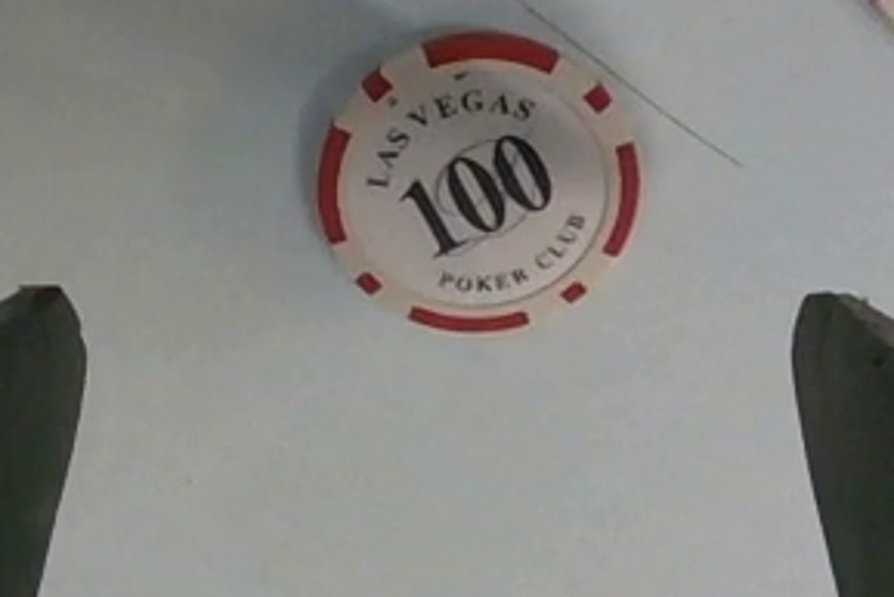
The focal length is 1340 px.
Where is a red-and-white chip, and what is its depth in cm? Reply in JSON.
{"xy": [477, 159], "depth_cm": 16.7}
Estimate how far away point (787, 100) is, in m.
0.166
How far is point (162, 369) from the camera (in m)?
0.178
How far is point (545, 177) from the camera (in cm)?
16.8
